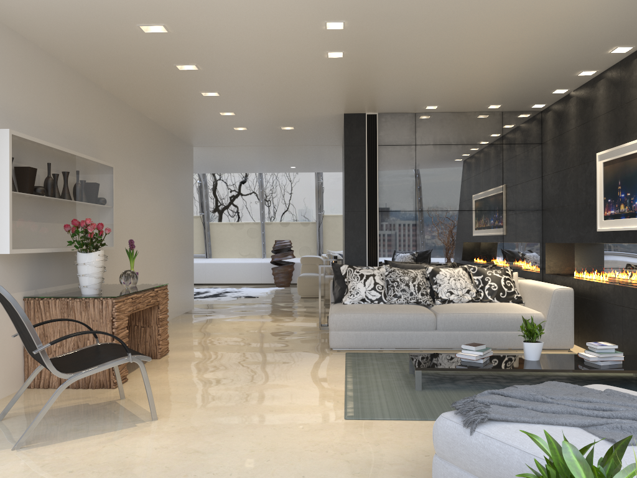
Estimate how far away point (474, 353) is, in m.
4.569
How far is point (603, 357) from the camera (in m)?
4.460
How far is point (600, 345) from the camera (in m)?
4.517
